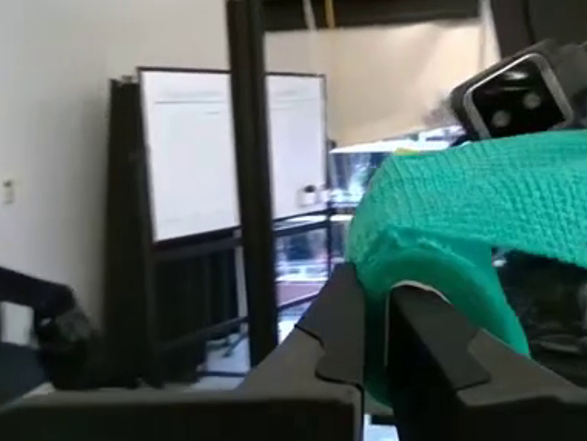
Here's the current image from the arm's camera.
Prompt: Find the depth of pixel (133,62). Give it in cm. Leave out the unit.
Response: 329.9

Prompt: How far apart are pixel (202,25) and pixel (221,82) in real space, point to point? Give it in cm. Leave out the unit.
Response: 56.1

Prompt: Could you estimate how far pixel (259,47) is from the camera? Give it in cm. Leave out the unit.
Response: 57.1

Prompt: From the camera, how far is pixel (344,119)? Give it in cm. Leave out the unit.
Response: 339.7

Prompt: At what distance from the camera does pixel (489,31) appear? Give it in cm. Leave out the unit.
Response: 302.8

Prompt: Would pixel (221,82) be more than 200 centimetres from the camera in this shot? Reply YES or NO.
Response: YES.

